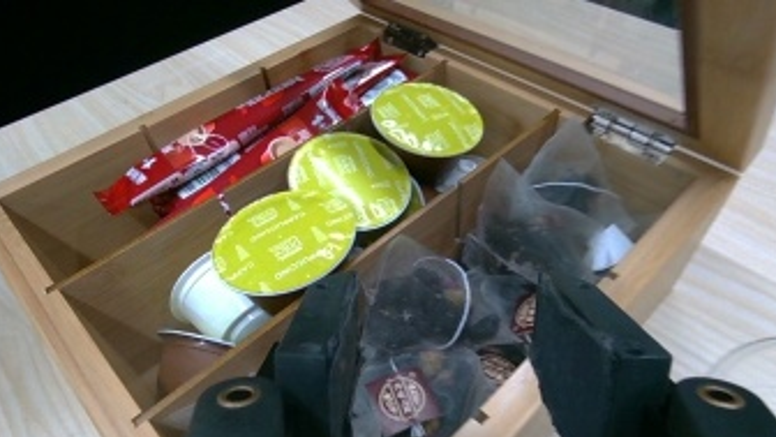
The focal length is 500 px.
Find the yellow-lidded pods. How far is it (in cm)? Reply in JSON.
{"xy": [361, 190], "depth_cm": 21.4}
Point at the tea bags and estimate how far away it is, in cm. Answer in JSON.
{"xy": [435, 308], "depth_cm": 18.1}
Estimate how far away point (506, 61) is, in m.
0.245
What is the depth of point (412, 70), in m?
0.279
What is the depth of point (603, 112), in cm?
22.1
